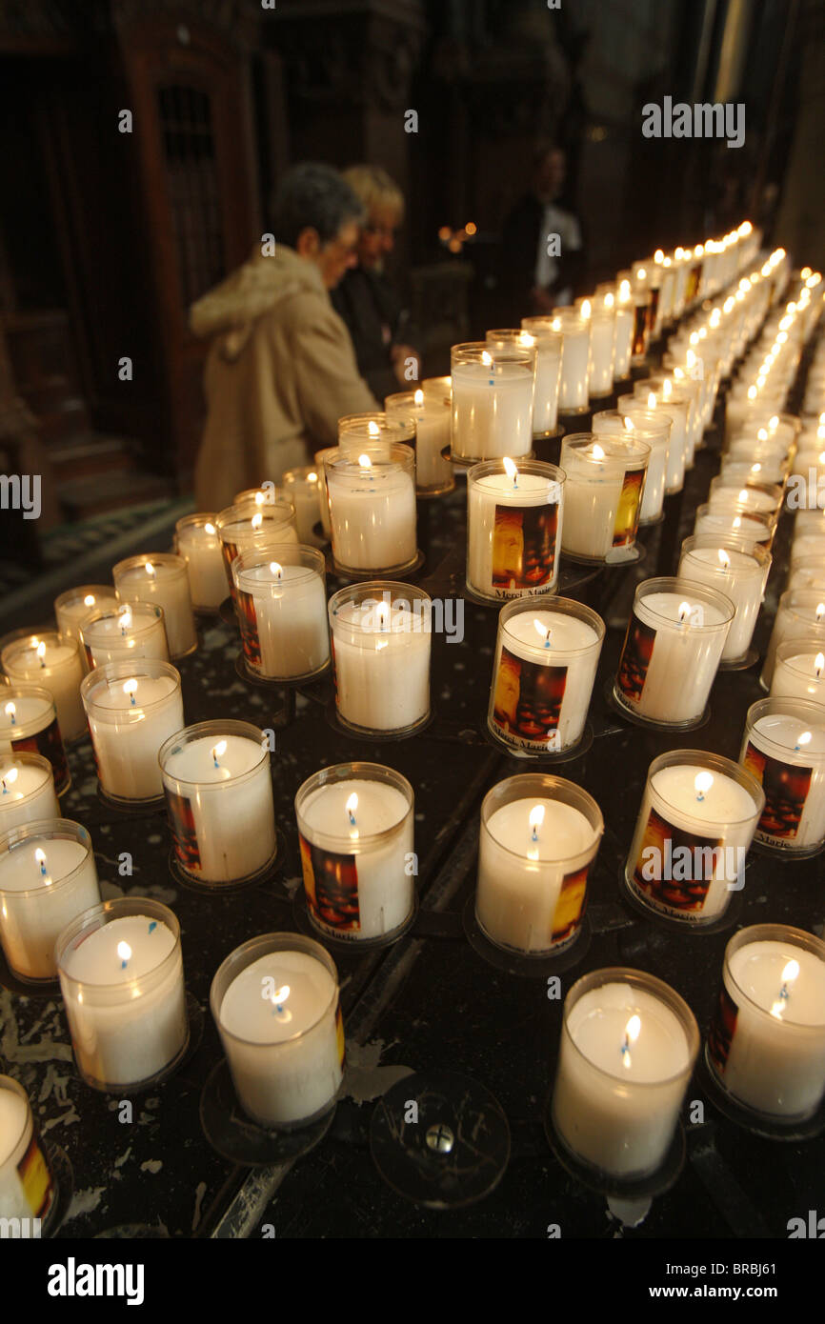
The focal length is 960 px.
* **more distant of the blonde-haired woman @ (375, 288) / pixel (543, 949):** The blonde-haired woman @ (375, 288).
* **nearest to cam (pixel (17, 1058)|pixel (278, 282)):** Pixel (17, 1058).
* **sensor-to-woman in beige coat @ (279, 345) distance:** 2.22 meters.
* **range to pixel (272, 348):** 2.23 meters.
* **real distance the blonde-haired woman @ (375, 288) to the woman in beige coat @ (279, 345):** 0.76 meters.
